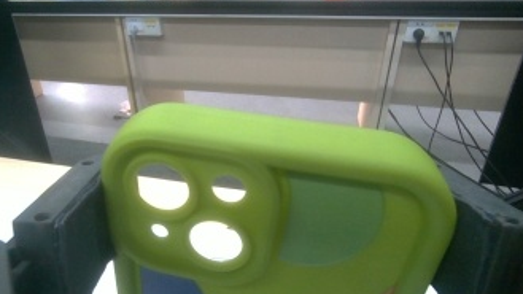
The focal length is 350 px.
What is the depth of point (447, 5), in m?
1.00
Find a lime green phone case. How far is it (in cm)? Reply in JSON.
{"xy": [288, 243], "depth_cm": 8.0}
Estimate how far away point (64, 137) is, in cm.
204.7
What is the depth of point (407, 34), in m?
1.32
